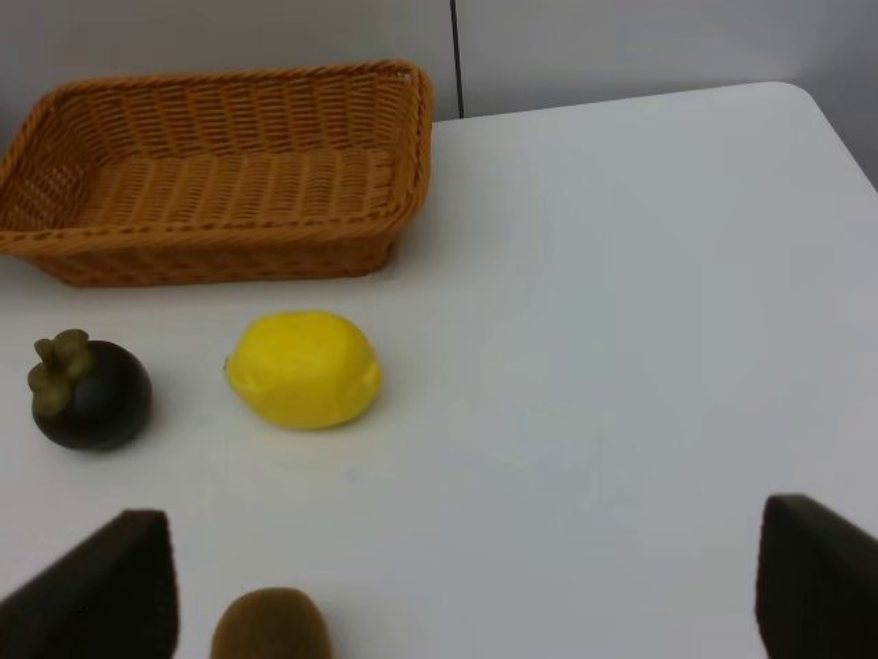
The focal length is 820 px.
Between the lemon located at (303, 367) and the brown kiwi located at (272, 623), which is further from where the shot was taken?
lemon

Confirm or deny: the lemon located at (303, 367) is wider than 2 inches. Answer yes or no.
Yes.

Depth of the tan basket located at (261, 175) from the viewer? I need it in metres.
0.634

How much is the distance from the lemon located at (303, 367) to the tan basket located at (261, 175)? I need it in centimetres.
25.0

